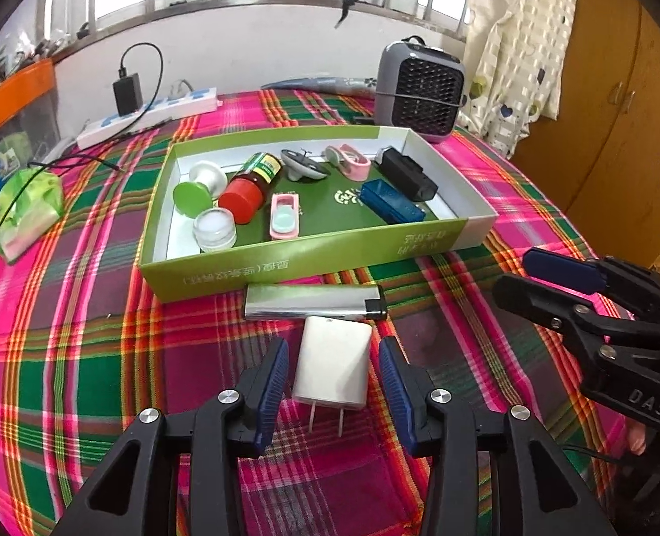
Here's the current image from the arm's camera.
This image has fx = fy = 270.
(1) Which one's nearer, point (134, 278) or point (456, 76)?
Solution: Point (134, 278)
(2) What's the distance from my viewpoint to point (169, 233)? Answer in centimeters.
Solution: 17.4 cm
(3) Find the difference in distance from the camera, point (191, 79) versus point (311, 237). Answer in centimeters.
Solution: 29.9 cm
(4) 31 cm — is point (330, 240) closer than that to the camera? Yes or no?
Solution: Yes
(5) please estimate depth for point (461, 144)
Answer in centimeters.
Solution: 35.8 cm
